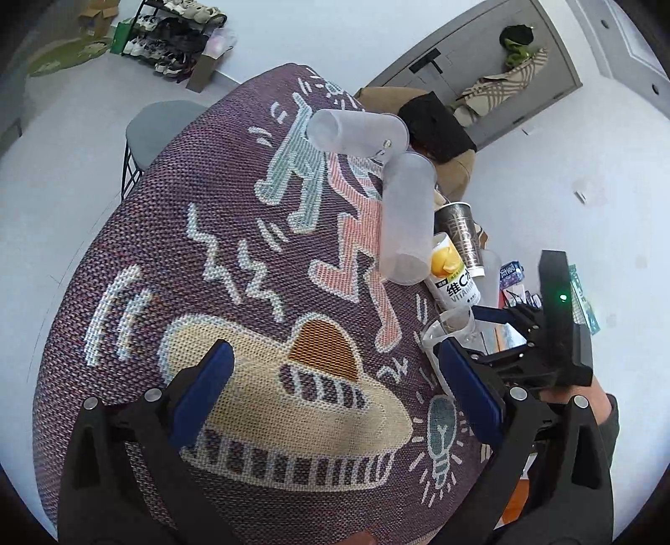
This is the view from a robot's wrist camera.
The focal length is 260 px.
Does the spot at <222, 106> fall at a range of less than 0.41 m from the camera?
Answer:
yep
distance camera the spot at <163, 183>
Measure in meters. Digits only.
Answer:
0.135
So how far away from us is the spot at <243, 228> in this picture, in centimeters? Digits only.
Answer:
18.5
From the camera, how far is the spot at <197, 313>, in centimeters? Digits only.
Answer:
13.5
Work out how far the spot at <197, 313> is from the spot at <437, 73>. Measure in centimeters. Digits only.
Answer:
179.1
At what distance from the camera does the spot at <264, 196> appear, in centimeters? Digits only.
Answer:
21.1
